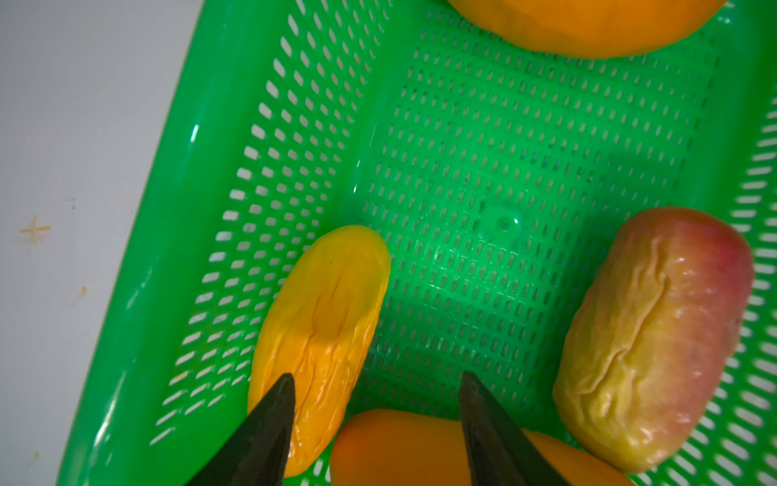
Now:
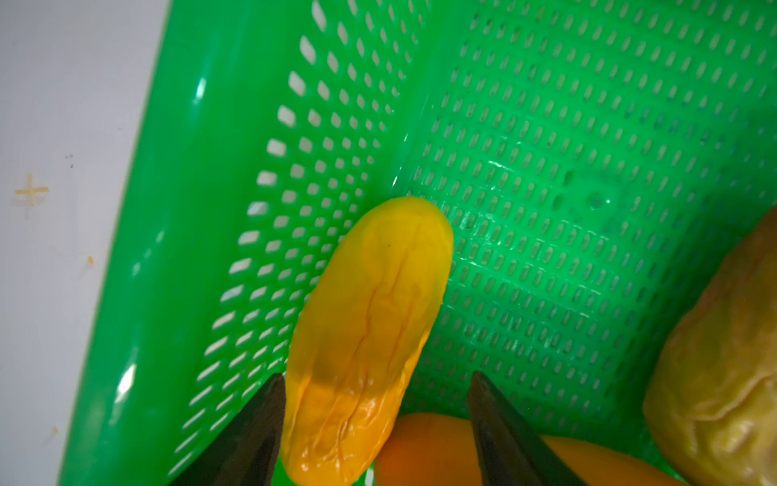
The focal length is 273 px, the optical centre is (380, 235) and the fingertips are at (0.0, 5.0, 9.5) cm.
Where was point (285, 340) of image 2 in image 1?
[251, 345]
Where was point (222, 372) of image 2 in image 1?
[196, 364]
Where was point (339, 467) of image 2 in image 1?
[293, 447]
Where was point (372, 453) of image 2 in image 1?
[323, 439]
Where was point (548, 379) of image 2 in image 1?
[481, 375]
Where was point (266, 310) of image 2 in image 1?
[233, 315]
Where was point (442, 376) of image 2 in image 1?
[392, 376]
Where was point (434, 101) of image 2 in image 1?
[376, 149]
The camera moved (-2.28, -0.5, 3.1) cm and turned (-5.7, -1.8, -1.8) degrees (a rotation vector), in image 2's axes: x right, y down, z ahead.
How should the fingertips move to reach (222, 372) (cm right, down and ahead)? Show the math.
In image 1: (196, 364)
Lens distortion: small
Without the rotation = (196, 364) rotated by (5.7, 1.8, 1.8) degrees = (212, 325)
Parallax in y = 325 - 372 = -47 px
Pixels from centre = 325 - 235 = 90 px
Depth = (focal length × move down - pixels from centre × move ahead) / parallax = (273 × (-0.5) - 90 × 3.1) / (-47) = (-136.5 - 279) / (-47) = -415.5 / (-47) = 8.8 cm
Right of the camera ≈ -5.1 cm
Down from the camera ≈ 4.2 cm
Offset = (right, down, depth) - fingertips = (-5.1, 4.2, 8.8) - (0.0, 5.0, 9.5) = (-5.1, -0.8, -0.7) cm
Between the fingers? no
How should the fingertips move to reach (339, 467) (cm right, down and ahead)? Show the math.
In image 1: (293, 447)
Lens distortion: small
Without the rotation = (293, 447) rotated by (5.7, 1.8, 1.8) degrees = (302, 402)
Parallax in y = 402 - 467 = -65 px
Pixels from centre = 402 - 235 = 167 px
Depth = (focal length × move down - pixels from centre × move ahead) / parallax = (273 × (-0.5) - 167 × 3.1) / (-65) = (-136.5 - 517.7) / (-65) = -654.2 / (-65) = 10.1 cm
Right of the camera ≈ -1.5 cm
Down from the camera ≈ 8.1 cm
Offset = (right, down, depth) - fingertips = (-1.5, 8.1, 10.1) - (0.0, 5.0, 9.5) = (-1.5, 3.1, 0.6) cm
Between the fingers? no
